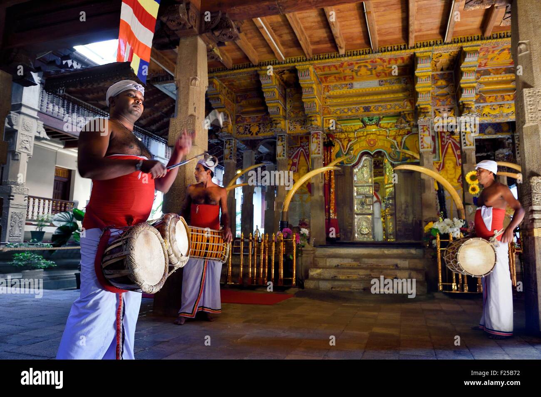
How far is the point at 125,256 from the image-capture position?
6.48ft

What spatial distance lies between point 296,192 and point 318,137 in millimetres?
2215

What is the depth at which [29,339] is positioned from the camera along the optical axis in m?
3.43

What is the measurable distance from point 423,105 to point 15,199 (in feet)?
42.8

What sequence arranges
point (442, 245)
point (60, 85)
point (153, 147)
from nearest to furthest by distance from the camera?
point (442, 245) < point (60, 85) < point (153, 147)

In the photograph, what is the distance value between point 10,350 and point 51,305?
108 inches

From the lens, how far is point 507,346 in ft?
11.8

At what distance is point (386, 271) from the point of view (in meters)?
7.89

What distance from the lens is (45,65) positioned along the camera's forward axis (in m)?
10.2

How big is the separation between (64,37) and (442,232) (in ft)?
26.7

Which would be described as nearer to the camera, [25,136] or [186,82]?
[186,82]

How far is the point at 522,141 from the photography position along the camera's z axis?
4.34 m

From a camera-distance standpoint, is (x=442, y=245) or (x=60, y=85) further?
(x=60, y=85)

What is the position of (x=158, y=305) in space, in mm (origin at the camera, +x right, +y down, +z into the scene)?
(-1567, 1500, 4996)

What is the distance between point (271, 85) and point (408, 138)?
4783 mm

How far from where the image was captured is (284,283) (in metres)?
8.20

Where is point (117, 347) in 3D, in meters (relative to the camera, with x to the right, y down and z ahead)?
(-0.92, 0.90, 2.16)

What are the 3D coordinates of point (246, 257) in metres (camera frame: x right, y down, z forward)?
(-0.58, 1.42, 8.55)

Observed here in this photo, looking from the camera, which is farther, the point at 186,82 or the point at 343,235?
the point at 343,235

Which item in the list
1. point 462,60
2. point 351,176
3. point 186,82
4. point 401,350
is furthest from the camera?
point 351,176

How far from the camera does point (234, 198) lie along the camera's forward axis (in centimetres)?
1204

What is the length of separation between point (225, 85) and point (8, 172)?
7746mm

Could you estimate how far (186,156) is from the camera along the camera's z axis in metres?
5.16
